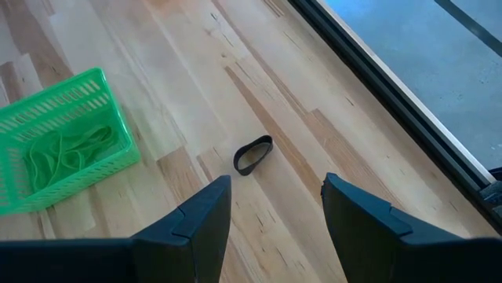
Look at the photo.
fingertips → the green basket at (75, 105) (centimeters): 31
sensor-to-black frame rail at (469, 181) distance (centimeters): 27
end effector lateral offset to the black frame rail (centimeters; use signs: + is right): 22
